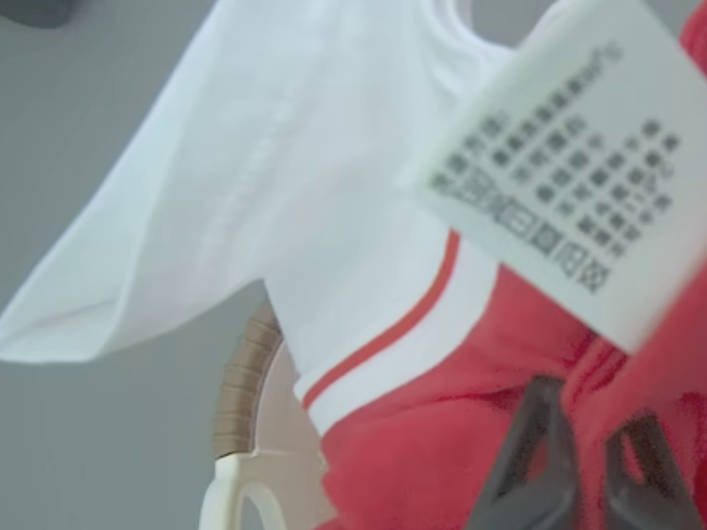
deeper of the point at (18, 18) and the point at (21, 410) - The point at (18, 18).
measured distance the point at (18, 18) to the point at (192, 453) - 31 centimetres.
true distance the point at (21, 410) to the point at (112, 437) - 6 centimetres.
